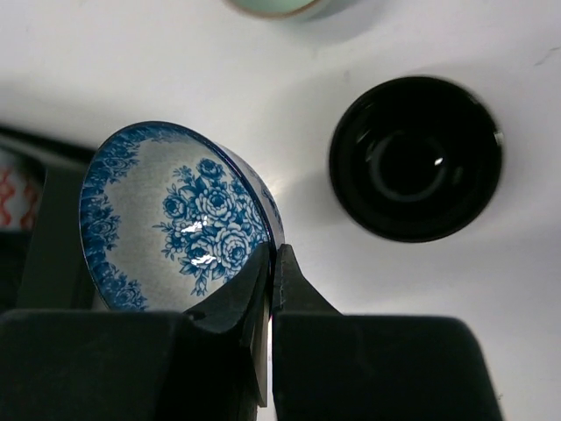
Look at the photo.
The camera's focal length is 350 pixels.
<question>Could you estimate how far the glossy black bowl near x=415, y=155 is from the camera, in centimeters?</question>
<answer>27.0 centimeters</answer>
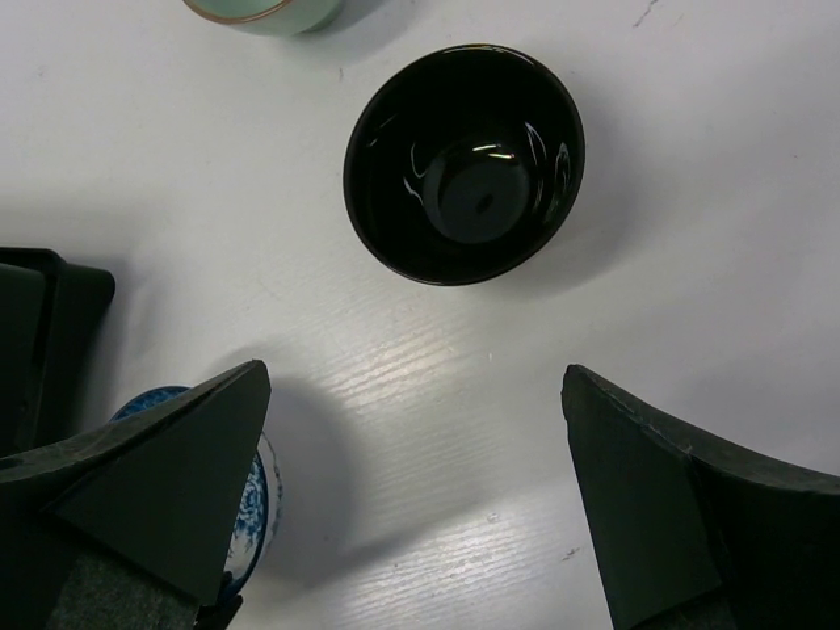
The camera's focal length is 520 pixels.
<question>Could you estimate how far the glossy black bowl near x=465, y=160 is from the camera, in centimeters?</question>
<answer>27.5 centimeters</answer>
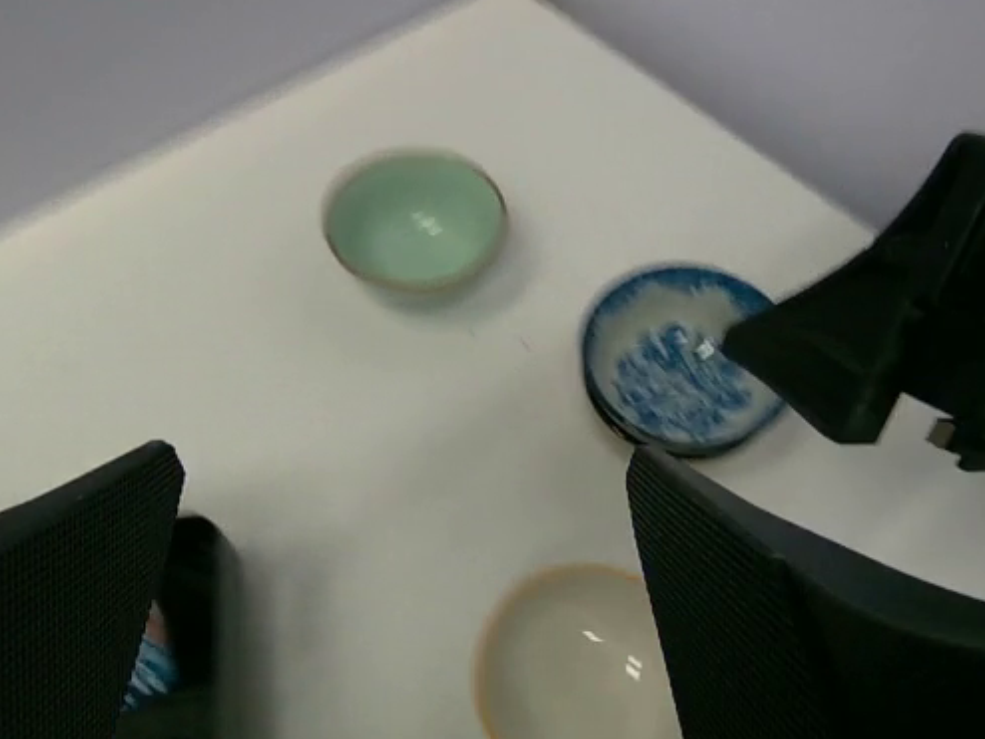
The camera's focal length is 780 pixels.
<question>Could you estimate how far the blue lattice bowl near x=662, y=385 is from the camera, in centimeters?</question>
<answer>47.4 centimeters</answer>
